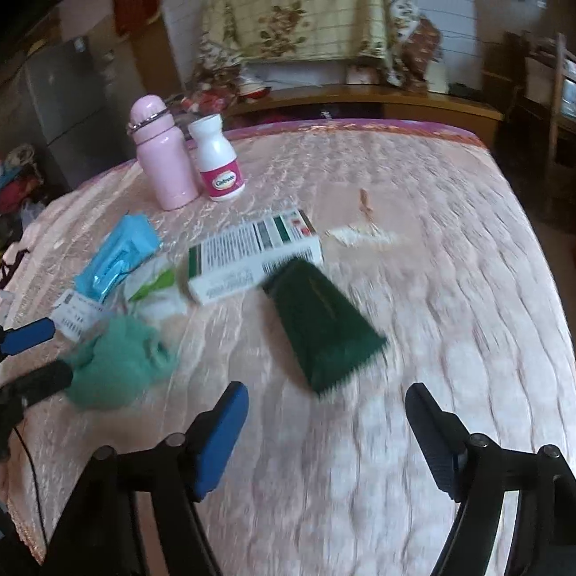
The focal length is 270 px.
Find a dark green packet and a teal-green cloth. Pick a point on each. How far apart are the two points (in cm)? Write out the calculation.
Dark green packet: pixel (332, 340), depth ~ 15.2 cm
Teal-green cloth: pixel (116, 364), depth ~ 13.2 cm
Difference across the image ~ 13.6 cm
Depth difference = 15.2 - 13.2 = 2.0 cm
Distance = sqrt(difference across the image**2 + depth difference**2) = sqrt(13.6**2 + 2.0**2) = 13.7 cm
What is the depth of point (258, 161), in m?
0.371
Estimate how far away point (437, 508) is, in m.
0.107
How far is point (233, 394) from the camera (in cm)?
10.2
